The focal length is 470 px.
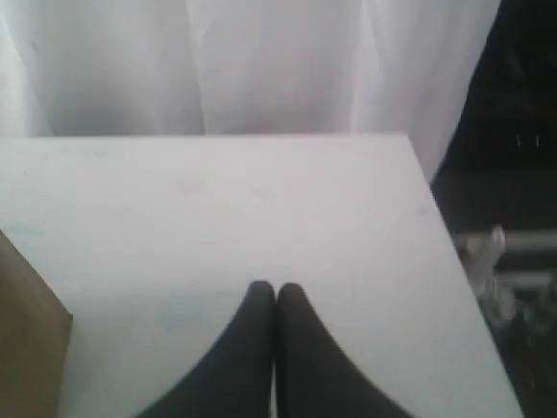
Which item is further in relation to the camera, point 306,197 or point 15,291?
point 306,197

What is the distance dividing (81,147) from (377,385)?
534 millimetres

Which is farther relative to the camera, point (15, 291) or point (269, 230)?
point (269, 230)

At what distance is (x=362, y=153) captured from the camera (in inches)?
28.28

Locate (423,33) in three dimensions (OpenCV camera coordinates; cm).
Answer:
(20.1, -24.4, 65.5)

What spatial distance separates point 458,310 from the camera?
0.527 meters

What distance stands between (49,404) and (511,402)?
0.419m

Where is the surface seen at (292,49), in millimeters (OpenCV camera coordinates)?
(19, -222, 653)

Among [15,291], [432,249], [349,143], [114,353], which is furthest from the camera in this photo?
[349,143]

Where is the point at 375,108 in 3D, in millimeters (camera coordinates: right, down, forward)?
(152, -158, 736)

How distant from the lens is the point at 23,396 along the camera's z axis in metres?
0.363

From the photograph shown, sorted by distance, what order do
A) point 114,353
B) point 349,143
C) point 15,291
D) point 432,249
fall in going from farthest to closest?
point 349,143
point 432,249
point 114,353
point 15,291

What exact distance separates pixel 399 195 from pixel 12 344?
489 millimetres

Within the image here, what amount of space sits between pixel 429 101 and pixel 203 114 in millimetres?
352

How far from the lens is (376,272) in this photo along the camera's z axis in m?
0.560

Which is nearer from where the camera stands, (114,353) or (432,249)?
(114,353)

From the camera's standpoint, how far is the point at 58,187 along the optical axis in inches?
25.59

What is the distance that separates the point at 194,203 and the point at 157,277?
0.412 feet

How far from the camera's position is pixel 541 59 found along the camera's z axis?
1962 millimetres

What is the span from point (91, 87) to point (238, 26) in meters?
0.227

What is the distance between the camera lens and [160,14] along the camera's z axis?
0.599m

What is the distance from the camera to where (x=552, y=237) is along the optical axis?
4.639 ft

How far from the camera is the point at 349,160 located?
27.74 inches
